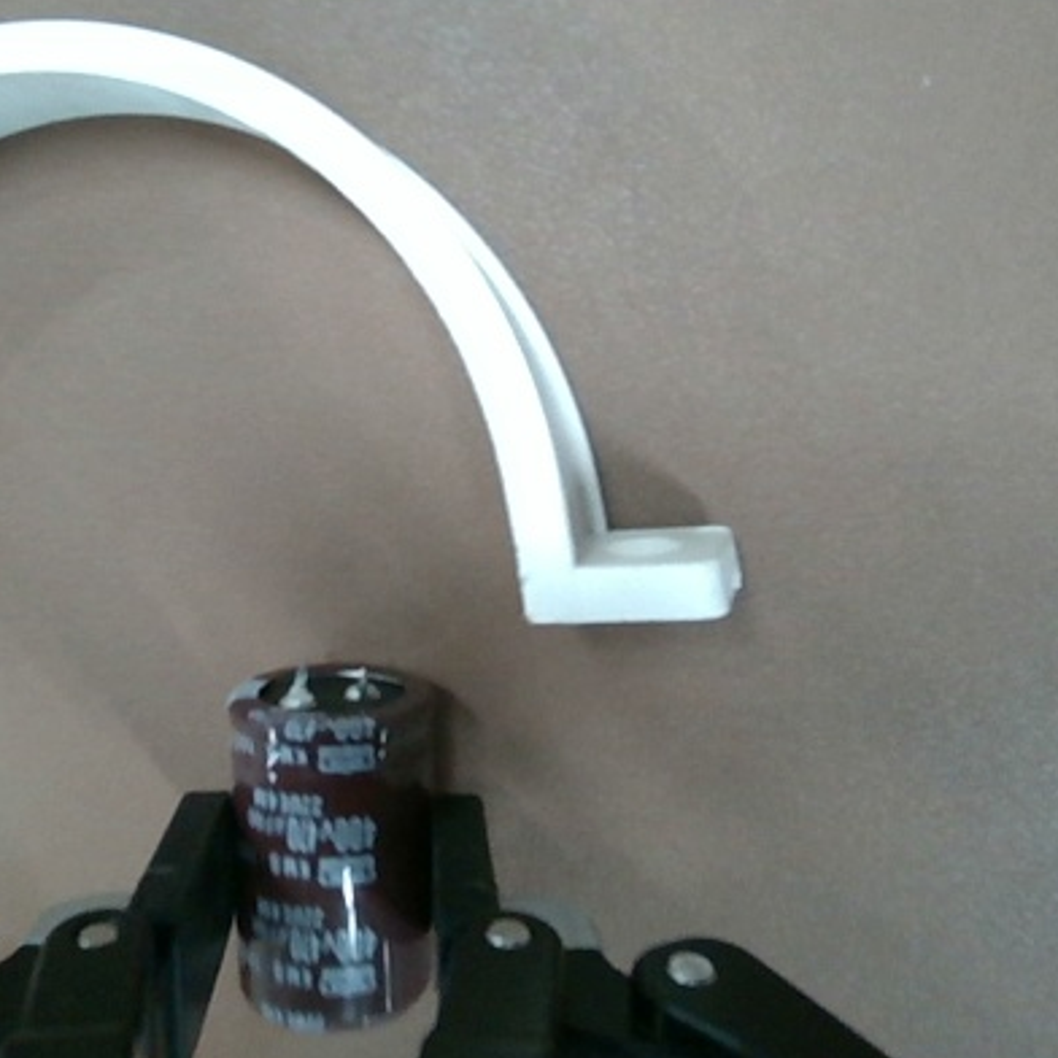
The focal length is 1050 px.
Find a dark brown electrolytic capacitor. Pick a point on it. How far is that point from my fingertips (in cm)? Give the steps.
Where the fingertips would meet: at (329, 890), depth ~ 16.4 cm
Dark brown electrolytic capacitor: at (330, 840), depth ~ 14.6 cm
Ahead = object depth - fingertip depth = 14.6 - 16.4 = -1.8 cm
Right of the fingertips ~ 0.1 cm
Down from the fingertips ~ -1.4 cm
Distance = sqrt(ahead**2 + right**2 + down**2) = sqrt((-1.8)**2 + 0.1**2 + (-1.4)**2) = 2.3 cm
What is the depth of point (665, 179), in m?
0.15
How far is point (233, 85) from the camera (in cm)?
14.0
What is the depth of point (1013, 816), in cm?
14.8
